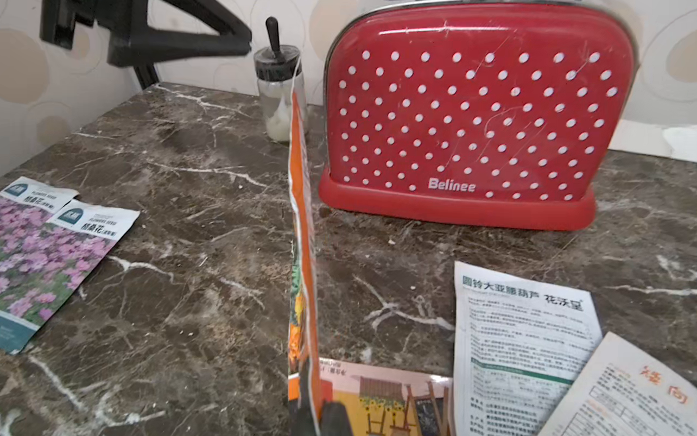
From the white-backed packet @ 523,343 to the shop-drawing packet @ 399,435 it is 4.7 in.
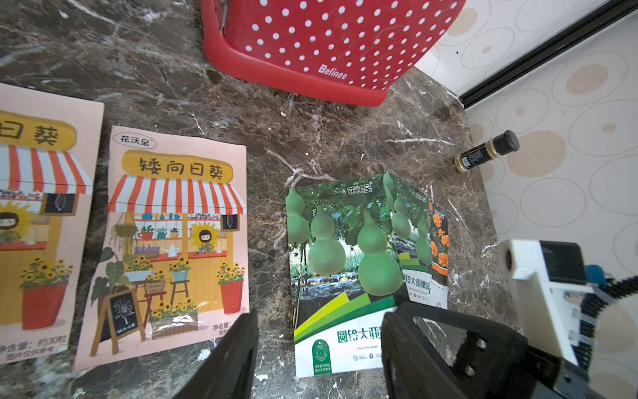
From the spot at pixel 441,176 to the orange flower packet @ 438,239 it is 5.2 in.
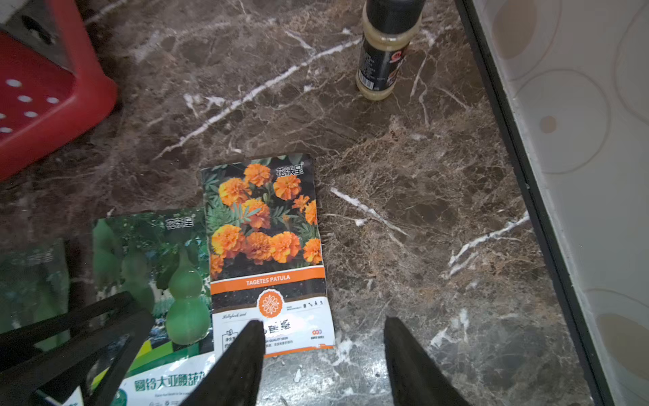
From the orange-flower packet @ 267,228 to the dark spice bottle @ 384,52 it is 6.8 in.
